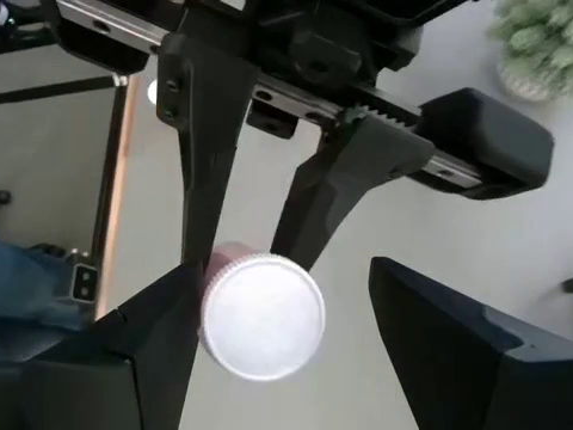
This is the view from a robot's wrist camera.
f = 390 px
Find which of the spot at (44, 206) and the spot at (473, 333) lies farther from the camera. the spot at (44, 206)
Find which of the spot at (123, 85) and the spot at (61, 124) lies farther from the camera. the spot at (61, 124)
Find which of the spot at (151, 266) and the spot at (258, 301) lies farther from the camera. the spot at (151, 266)
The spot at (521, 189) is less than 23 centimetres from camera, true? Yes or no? yes
